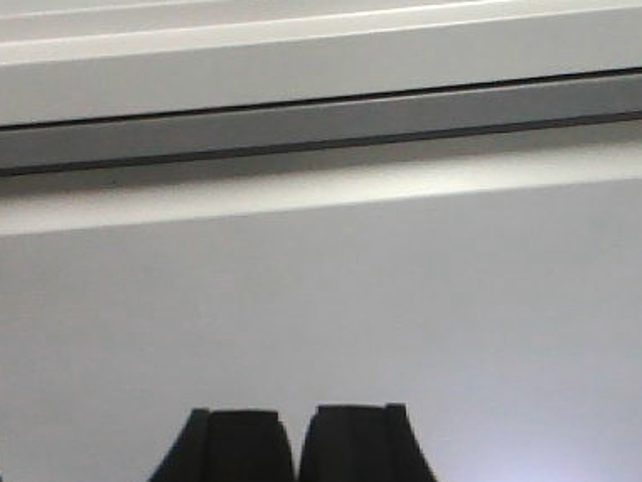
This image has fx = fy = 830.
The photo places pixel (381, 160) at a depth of 34 cm.
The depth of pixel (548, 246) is 36 cm.
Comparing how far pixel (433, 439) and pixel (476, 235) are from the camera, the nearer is pixel (476, 235).
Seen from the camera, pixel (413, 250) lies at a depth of 35 cm.
